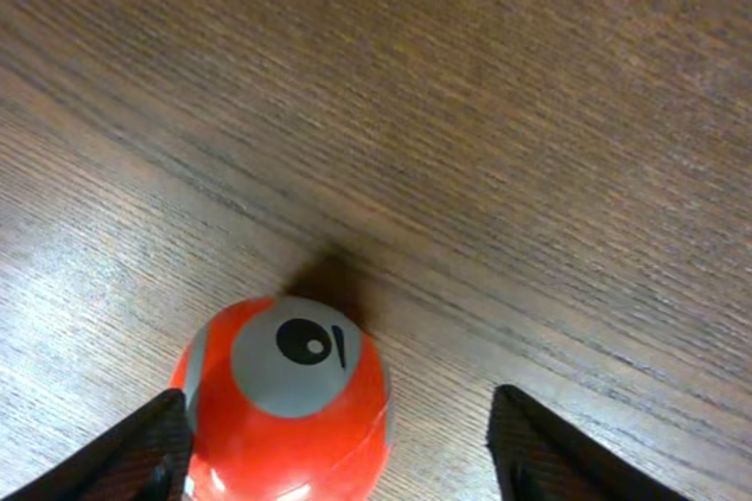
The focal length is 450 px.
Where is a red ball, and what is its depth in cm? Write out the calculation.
Position in the image: (280, 375)
Edge pixels: (187, 401), (389, 396)
Size in the image = sqrt((389 - 187)**2 + (401 - 396)**2) = 202 px
Actual size ~ 4.5 cm
Depth = focal length * actual size / size in the image = 450 * 4.5 / 202 = 10.0 cm
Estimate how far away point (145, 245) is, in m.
0.151
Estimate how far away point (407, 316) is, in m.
0.142
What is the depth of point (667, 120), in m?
0.113
